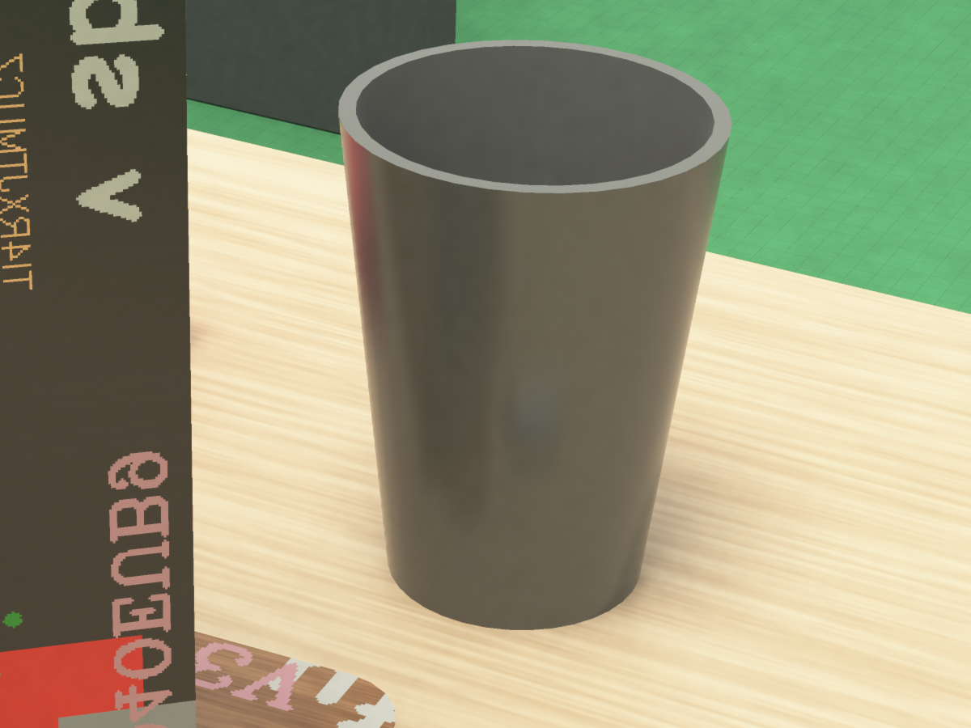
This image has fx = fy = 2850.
Of the cup at (525, 312) and the point at (74, 143), the more distant from the viewpoint is the cup at (525, 312).
The camera depth at the point at (503, 208) is 463 mm.
Taking depth into account, the cup at (525, 312) and the point at (503, 208) are 20 mm apart.
The camera sees the point at (116, 669) at a depth of 368 mm.
